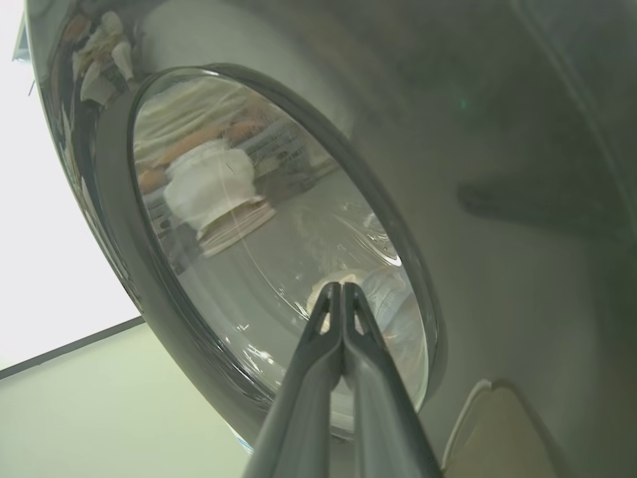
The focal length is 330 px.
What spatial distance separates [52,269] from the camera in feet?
4.60

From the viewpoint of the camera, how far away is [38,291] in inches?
55.56

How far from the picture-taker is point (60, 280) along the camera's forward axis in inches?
55.59

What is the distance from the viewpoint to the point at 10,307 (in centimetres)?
139.4
